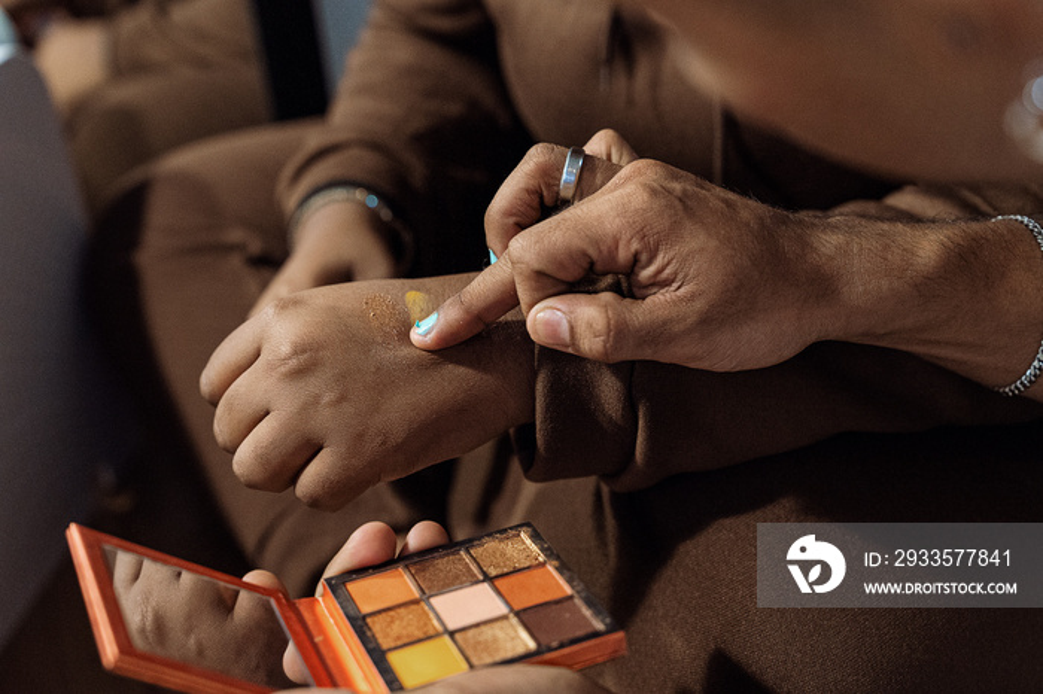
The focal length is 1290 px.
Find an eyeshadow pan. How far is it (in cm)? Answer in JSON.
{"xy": [426, 661], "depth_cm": 41.0}
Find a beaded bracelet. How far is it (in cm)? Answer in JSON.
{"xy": [1039, 355], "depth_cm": 47.8}
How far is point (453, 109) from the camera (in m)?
0.649
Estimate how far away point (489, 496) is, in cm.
55.4
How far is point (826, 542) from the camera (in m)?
0.482
